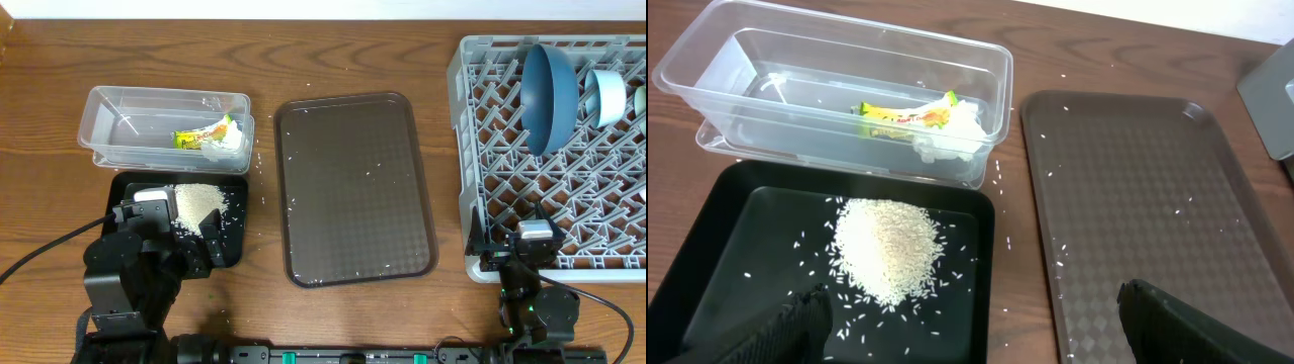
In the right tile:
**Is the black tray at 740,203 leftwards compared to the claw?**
Yes.

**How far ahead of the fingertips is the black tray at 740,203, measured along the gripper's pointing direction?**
22.1 cm from the fingertips.

